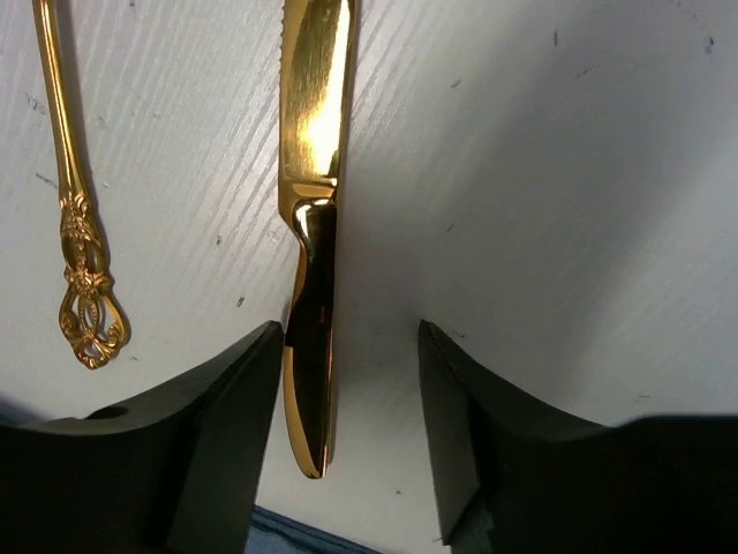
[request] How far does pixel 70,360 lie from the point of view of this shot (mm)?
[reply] 168 millimetres
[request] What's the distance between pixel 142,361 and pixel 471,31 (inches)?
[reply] 6.0 inches
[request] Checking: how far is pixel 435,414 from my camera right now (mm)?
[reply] 109 millimetres
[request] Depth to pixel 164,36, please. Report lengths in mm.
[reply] 121 millimetres
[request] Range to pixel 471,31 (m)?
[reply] 0.113 metres
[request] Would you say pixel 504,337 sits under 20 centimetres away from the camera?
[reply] Yep
